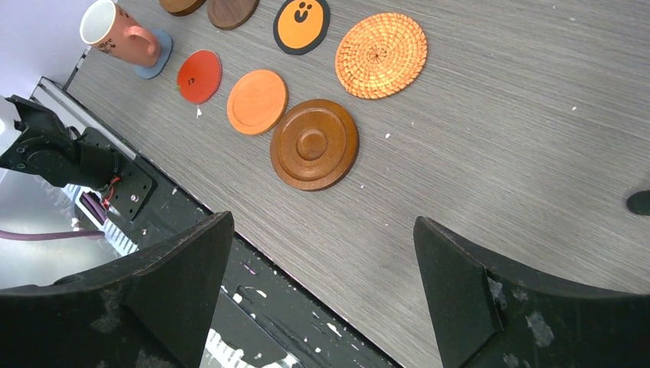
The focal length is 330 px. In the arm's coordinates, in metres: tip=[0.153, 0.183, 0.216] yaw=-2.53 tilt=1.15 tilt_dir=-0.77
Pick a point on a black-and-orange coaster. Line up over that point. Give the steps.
Black-and-orange coaster: at (301, 24)
Where the gripper would land: (401, 244)
Offset right in the image: about -0.114 m
Offset up in the image: about 0.285 m
Image right, in the arm's axes = (cos(yaw), sin(yaw)) = (cos(-2.53), sin(-2.53)) = (-0.819, -0.574)
Image up, in the arm's axes = (-sin(yaw), cos(yaw)) = (0.574, -0.819)
Move = offset right * image right + offset up * image up = -0.114 * (-0.819, -0.574) + 0.285 * (0.574, -0.819) = (0.257, -0.168) m
Goal = tip + move = (0.153, 0.183) + (0.257, -0.168) = (0.410, 0.015) m
Length of the move = sqrt(0.257^2 + (-0.168)^2) = 0.307 m
Already lined up (within 0.02 m)? 0.307 >= 0.02, so no
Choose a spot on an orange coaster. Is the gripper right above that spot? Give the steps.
Orange coaster: at (258, 99)
Where the gripper would land: (401, 244)
Offset right in the image: about -0.173 m
Offset up in the image: about 0.189 m
Image right, in the arm's axes = (cos(yaw), sin(yaw)) = (cos(-2.53), sin(-2.53)) = (-0.819, -0.574)
Image up, in the arm's axes = (-sin(yaw), cos(yaw)) = (0.574, -0.819)
Move = offset right * image right + offset up * image up = -0.173 * (-0.819, -0.574) + 0.189 * (0.574, -0.819) = (0.250, -0.055) m
Goal = tip + move = (0.153, 0.183) + (0.250, -0.055) = (0.403, 0.128) m
Length of the move = sqrt(0.250^2 + (-0.055)^2) = 0.256 m
Lined up (within 0.02 m)? 0.256 >= 0.02, so no
